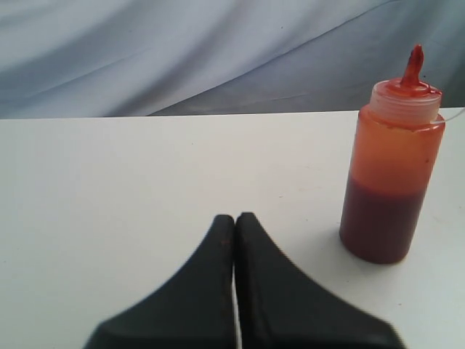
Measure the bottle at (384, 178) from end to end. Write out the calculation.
Real size: about 20.6 cm
Endpoints: (362, 259), (422, 49)
Size in pixels = sqrt((422 - 362)^2 + (259 - 49)^2) = 218 px
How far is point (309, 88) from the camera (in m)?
1.160
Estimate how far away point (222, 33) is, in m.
1.057
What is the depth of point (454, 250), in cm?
37.5
